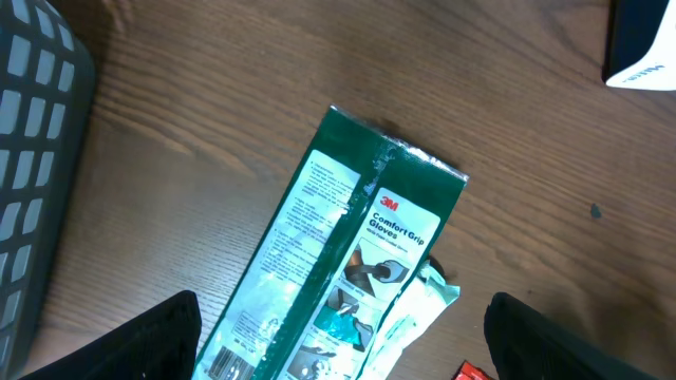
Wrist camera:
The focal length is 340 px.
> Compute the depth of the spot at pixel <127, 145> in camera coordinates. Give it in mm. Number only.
306
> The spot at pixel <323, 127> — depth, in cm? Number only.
31
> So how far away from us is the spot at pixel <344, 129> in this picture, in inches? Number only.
12
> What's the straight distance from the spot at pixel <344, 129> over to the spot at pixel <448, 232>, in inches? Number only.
6
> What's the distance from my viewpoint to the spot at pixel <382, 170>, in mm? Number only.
301
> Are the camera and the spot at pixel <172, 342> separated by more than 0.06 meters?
Yes.
